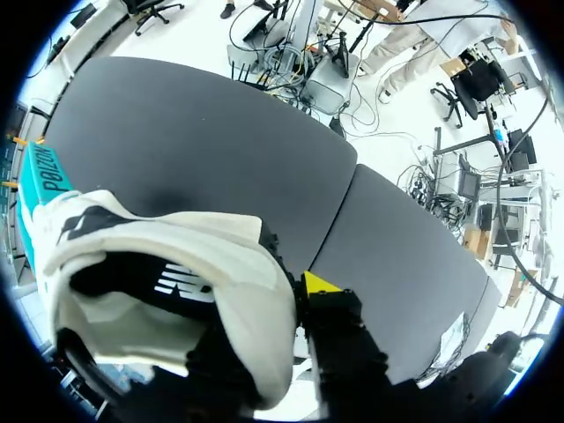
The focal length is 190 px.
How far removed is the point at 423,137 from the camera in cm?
134.1

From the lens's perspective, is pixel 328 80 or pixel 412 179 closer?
pixel 328 80

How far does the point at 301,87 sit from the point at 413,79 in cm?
116.6

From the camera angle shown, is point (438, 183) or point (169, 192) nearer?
point (169, 192)

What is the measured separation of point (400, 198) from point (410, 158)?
1279 mm

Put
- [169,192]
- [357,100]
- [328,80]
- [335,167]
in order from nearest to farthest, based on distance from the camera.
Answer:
[169,192] → [335,167] → [328,80] → [357,100]

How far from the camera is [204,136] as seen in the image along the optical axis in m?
0.31

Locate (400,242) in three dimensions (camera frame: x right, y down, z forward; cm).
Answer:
(27.4, 8.4, 37.8)

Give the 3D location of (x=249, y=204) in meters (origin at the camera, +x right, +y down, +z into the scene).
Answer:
(-0.063, -0.005, 0.324)

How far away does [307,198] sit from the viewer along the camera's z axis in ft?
1.12

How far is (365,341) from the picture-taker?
54 millimetres

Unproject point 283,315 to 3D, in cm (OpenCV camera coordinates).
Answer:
(-0.1, 4.8, 7.3)

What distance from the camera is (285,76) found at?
92.6 centimetres

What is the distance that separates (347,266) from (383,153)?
1.22m

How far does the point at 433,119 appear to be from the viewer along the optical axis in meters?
1.39

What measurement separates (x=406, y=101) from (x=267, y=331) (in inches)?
81.56

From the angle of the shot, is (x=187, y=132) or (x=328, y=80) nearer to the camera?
(x=187, y=132)

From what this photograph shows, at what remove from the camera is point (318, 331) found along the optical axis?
0.06 m

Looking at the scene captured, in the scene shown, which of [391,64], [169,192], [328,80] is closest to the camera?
[169,192]

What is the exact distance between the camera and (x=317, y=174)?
13.57 inches

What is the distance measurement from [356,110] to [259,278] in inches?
58.32

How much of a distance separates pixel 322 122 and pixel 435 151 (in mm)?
1280

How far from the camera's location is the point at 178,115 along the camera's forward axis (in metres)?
0.30
